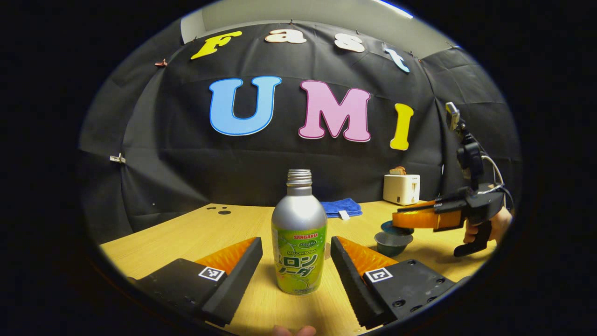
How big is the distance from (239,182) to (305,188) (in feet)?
1.42

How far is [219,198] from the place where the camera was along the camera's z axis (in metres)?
0.52

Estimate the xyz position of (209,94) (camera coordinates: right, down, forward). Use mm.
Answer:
(-342, -322, 412)

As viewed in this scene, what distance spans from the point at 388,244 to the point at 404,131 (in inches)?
26.16

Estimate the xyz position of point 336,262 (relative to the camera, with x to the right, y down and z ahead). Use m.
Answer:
(0.032, 0.096, 0.113)

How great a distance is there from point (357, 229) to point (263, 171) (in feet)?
1.22

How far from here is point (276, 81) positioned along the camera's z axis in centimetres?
45.3

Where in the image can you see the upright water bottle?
[299,242]

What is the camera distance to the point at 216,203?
521 millimetres

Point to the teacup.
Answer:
(393, 242)

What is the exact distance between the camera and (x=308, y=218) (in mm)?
133

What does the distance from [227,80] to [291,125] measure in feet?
1.07

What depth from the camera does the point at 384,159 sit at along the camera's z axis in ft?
2.02

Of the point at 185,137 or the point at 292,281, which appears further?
the point at 185,137

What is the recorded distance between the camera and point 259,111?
46.4cm

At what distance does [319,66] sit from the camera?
1.541ft

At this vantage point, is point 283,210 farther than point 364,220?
No

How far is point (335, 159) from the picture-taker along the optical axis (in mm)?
566

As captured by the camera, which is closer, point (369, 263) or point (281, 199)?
point (369, 263)
